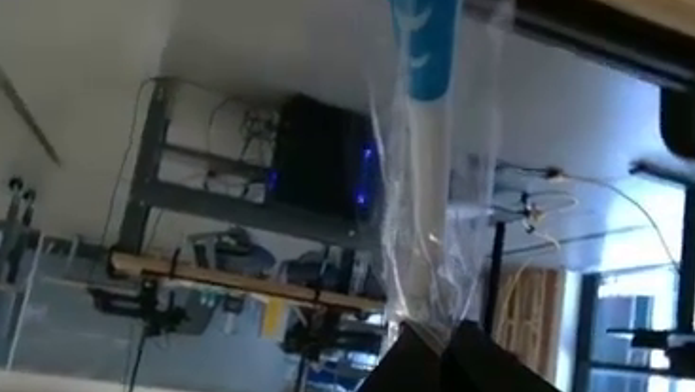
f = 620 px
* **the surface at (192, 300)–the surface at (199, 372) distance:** 1.11 m.
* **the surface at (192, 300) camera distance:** 3.09 m.
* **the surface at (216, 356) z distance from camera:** 4.05 m.
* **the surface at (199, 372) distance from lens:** 3.99 m.
